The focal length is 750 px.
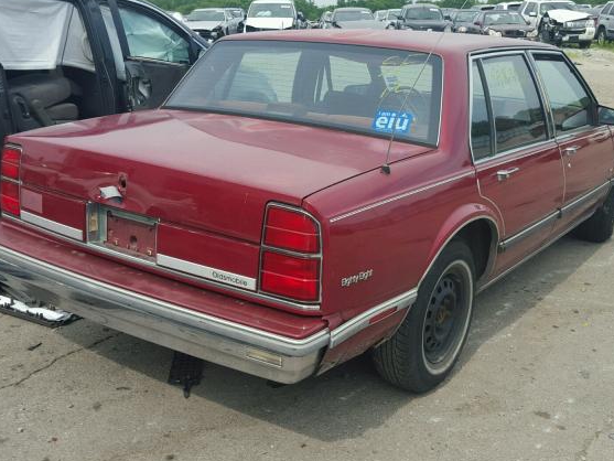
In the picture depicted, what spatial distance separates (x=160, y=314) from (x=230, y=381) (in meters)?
0.82

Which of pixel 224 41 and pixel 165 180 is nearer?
pixel 165 180

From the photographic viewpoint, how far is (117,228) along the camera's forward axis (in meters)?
3.12

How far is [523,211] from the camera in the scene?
410 cm

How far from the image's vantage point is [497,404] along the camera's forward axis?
3460 mm

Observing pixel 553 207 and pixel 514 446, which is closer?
pixel 514 446

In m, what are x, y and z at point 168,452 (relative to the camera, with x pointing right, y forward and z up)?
(-0.54, 2.97, -0.87)

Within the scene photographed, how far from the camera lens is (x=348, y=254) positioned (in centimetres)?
276

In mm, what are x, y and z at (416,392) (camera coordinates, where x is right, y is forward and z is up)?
(503, 3478, -743)

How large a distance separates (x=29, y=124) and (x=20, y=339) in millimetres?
2271

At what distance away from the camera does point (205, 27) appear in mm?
24422

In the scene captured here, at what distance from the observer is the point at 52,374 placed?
11.7 ft

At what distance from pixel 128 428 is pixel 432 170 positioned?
168 cm

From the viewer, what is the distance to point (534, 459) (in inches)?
119

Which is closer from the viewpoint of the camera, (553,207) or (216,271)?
(216,271)

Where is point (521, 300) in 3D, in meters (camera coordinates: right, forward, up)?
(1.37, 4.79, -0.45)

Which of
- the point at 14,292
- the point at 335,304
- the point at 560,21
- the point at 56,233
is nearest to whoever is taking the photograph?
the point at 335,304

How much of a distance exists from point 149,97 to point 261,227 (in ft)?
13.1

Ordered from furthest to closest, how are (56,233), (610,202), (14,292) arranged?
(610,202) → (14,292) → (56,233)

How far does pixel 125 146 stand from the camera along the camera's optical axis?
3202mm

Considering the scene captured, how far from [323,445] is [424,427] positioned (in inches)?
18.5

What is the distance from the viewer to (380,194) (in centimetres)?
293

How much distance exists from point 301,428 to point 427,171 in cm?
122
